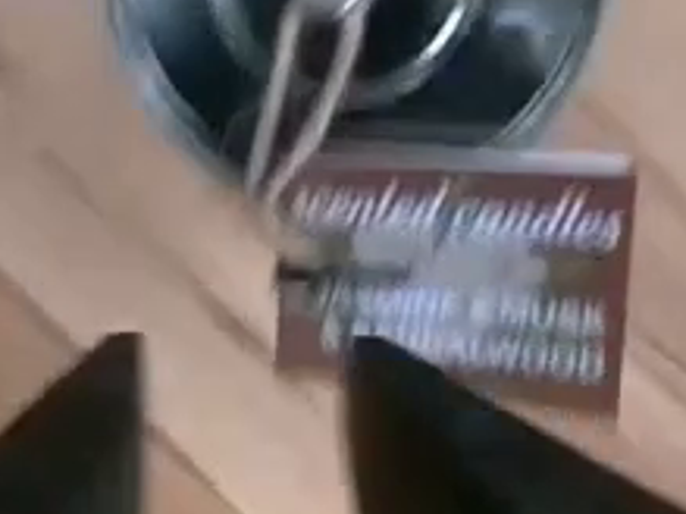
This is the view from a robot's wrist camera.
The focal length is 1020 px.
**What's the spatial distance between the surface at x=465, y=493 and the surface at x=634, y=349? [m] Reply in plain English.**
Somewhere around 0.195 m.

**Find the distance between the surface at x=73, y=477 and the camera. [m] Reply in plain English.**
It's 0.070 m away.

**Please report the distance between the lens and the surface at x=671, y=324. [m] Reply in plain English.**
The depth is 0.261 m.

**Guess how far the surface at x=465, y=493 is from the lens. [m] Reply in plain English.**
Around 0.078 m.

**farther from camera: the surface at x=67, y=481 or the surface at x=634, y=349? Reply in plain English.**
The farther one is the surface at x=634, y=349.

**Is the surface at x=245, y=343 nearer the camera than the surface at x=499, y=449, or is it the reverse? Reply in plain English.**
The surface at x=499, y=449, it seems.

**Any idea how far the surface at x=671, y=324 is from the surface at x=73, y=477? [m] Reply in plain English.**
That's roughly 0.214 m.

